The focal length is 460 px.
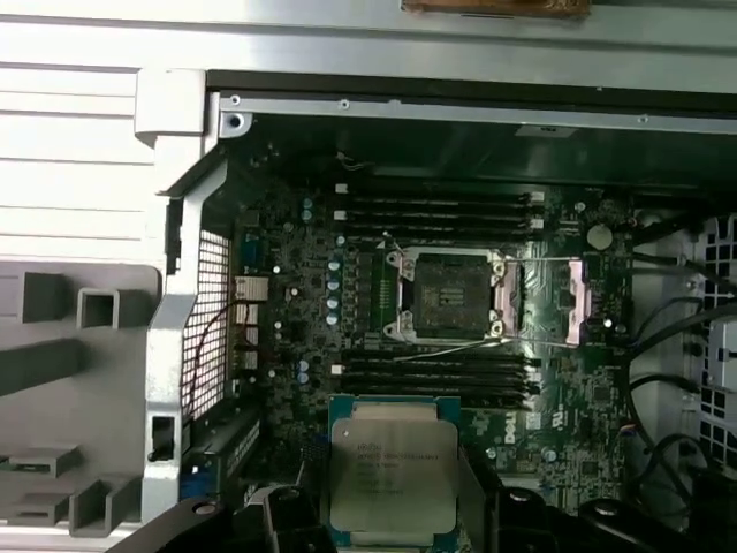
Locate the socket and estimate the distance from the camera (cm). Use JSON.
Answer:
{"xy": [449, 294], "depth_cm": 35.4}

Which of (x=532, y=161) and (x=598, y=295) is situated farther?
(x=598, y=295)

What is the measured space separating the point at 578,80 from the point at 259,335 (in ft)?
1.098

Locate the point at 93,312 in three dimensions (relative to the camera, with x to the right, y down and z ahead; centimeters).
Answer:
(-20.3, 2.4, 33.8)

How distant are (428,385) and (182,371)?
7.82 inches

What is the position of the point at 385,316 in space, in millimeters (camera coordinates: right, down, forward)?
(15, 27, 354)

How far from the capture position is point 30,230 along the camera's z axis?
0.375m

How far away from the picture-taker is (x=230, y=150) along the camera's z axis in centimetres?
22.2

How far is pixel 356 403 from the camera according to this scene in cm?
15.6

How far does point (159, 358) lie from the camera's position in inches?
8.01

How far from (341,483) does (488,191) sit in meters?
0.265

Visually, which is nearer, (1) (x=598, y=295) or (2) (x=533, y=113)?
(2) (x=533, y=113)

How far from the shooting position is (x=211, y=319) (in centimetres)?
28.2

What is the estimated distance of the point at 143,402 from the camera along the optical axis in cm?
36.8

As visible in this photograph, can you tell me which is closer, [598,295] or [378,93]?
[378,93]

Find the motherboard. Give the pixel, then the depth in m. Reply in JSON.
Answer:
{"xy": [289, 347], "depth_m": 0.352}

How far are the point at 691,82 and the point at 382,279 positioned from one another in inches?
12.14

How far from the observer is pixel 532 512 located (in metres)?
0.103

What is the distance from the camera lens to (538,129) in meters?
0.241

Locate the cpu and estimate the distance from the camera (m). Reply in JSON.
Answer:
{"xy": [394, 477], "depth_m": 0.151}
